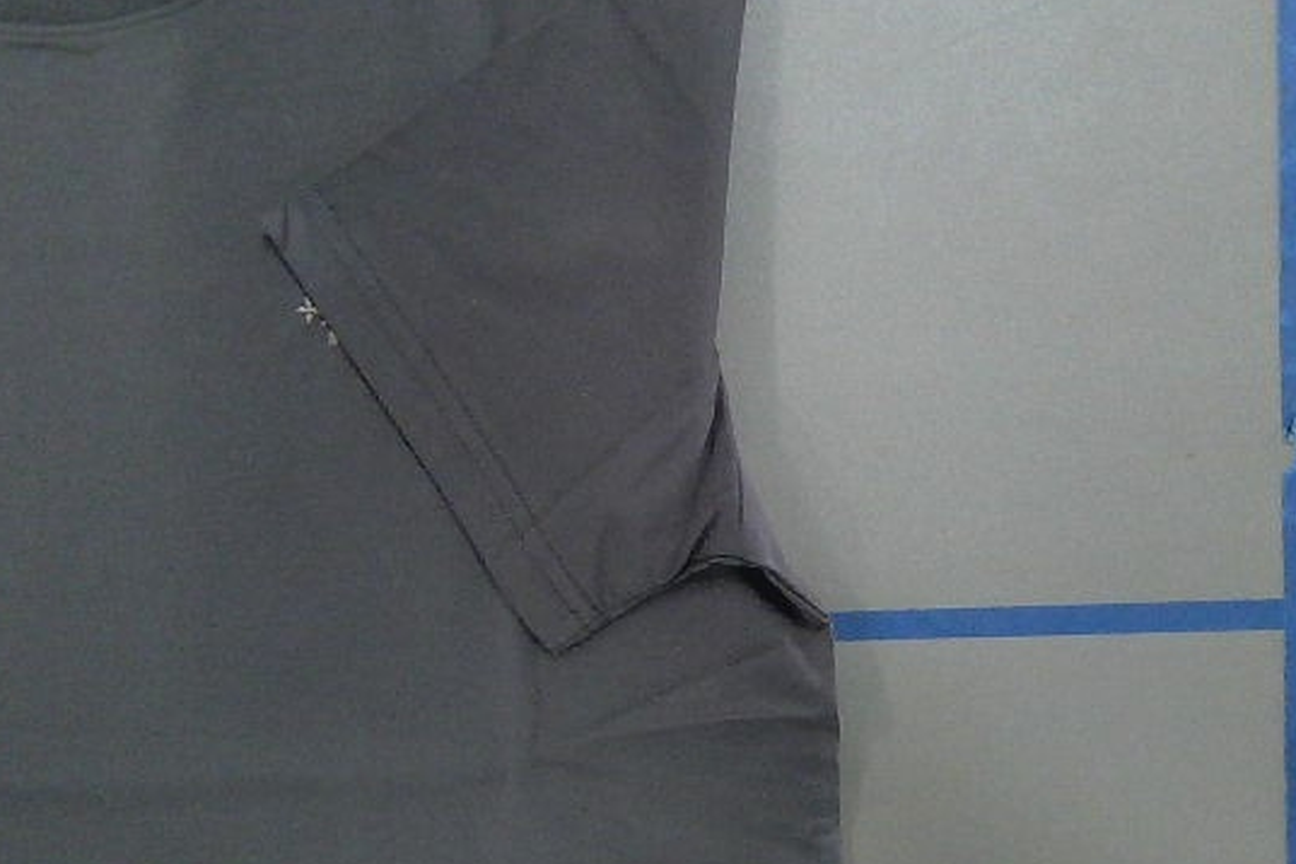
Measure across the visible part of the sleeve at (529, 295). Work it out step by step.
Actual span ≈ 19.8 cm
Endpoints: (501, 45), (569, 645)
Span in pixels = √((569 - 501)² + (645 - 45)²) = 604 px
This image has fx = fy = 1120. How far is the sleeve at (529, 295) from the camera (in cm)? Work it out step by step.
Distance = focal length × actual span / span in pixels = 1120 × 19.8 / 604 = 36.7 cm
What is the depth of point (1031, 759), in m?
0.365
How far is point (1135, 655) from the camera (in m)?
0.362
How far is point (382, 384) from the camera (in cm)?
37.0
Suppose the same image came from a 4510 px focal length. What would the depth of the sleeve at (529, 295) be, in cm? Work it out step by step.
Distance = focal length × actual span / span in pixels = 4510 × 19.8 / 604 = 147.8 cm
